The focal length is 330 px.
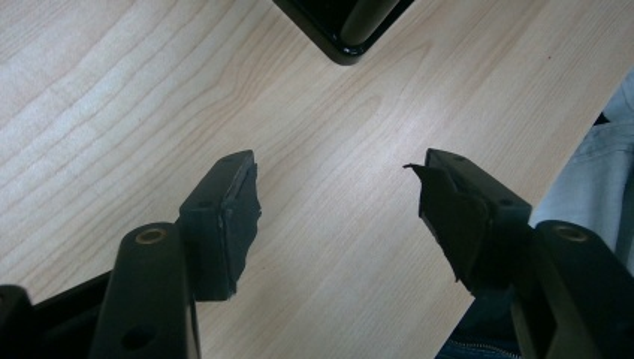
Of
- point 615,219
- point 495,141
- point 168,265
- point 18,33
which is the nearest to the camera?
point 168,265

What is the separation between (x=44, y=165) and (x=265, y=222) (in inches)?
4.01

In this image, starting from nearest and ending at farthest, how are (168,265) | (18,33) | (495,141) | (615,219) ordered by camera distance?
(168,265) < (18,33) < (495,141) < (615,219)

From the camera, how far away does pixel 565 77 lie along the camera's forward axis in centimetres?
22.2

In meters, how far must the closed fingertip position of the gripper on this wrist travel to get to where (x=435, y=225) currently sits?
0.032

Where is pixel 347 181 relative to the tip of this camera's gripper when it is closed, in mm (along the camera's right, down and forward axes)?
(7, -1, 66)

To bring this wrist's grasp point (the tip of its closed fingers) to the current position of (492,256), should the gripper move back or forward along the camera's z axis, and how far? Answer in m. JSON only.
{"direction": "back", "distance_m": 0.035}

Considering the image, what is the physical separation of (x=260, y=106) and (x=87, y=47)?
0.084m

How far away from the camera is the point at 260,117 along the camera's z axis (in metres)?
0.168

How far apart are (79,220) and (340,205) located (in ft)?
0.406

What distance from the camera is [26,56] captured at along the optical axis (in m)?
0.144

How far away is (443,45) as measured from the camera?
0.650ft

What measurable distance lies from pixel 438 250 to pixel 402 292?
0.033 metres

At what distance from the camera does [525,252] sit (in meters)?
0.074

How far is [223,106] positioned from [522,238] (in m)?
0.140

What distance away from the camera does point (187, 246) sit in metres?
0.075

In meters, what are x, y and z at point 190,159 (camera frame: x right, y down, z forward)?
(-0.062, -0.010, 0.159)

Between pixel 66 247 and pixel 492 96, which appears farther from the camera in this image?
pixel 492 96

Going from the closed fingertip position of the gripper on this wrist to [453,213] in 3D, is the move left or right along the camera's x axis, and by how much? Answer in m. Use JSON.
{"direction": "right", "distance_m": 0.027}

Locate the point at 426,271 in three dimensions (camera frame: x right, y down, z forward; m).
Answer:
(0.063, 0.053, 0.187)

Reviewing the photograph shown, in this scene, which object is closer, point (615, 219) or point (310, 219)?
point (310, 219)

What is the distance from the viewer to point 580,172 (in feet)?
0.952

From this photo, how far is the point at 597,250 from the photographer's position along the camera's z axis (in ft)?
0.213

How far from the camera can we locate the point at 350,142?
180 millimetres

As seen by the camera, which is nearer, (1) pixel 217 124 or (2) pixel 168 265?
(2) pixel 168 265

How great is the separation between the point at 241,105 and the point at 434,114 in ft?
0.369

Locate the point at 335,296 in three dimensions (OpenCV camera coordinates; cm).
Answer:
(1.0, 6.2, 17.3)
